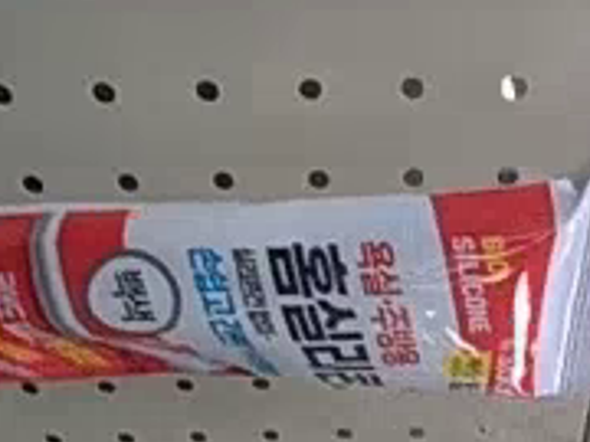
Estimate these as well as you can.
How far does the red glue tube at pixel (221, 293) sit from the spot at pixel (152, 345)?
0.7 in

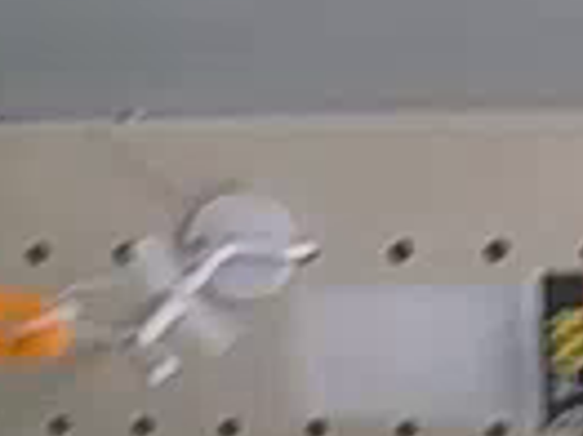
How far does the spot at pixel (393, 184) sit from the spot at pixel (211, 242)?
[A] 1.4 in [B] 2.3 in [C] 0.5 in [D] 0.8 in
B

